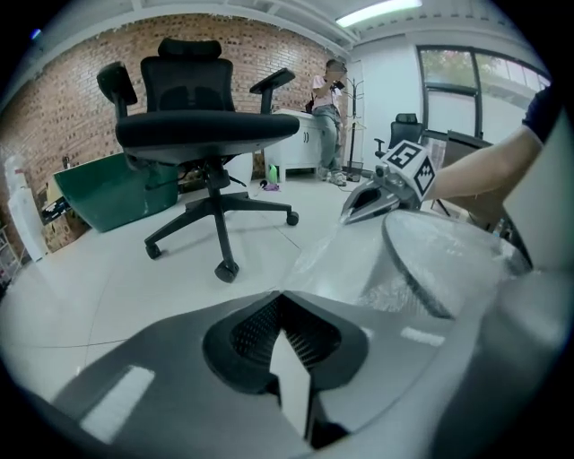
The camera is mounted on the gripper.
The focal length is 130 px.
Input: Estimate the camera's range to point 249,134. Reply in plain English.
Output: Relative to the camera, point 249,134 sits at a depth of 27.6 centimeters.
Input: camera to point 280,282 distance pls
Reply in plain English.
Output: The depth of point 280,282 is 37.6 centimeters.
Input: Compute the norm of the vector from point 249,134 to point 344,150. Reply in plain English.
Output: Point 249,134 and point 344,150 sit about 258.5 centimeters from each other.
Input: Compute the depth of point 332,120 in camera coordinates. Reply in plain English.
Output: Seen from the camera, point 332,120 lies at a depth of 116.2 centimeters.
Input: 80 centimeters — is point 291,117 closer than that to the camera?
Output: Yes
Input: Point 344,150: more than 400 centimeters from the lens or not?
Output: No
